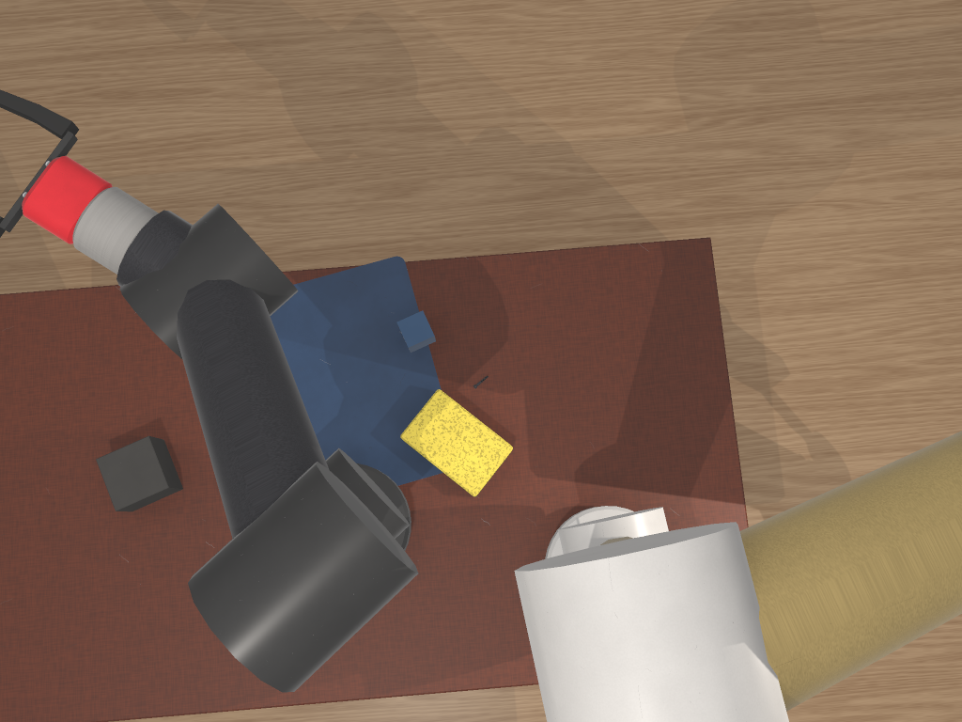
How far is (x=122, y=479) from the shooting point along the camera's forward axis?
1013 millimetres

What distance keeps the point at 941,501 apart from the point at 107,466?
858mm

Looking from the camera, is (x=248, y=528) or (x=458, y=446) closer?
(x=248, y=528)

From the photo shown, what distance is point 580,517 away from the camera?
102.2cm

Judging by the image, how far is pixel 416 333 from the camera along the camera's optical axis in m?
1.058

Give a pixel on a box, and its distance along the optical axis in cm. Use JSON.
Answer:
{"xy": [139, 474], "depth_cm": 101.4}

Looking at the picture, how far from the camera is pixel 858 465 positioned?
1.689m

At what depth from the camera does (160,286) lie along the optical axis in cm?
77.9

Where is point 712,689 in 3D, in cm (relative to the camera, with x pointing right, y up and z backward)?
(9.6, -13.6, -37.5)

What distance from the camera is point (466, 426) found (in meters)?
1.045

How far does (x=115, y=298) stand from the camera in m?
1.102

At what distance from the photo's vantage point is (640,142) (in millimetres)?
1798

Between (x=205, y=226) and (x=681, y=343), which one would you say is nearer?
(x=205, y=226)

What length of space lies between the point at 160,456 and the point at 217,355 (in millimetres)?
362

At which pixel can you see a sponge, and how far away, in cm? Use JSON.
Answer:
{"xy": [457, 443], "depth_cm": 104.2}

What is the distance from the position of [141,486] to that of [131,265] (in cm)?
32.3

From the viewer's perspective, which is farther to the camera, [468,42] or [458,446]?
[468,42]

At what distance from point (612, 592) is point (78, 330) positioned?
2.965 ft

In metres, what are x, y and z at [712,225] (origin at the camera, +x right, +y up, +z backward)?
(0.450, 0.264, -1.768)
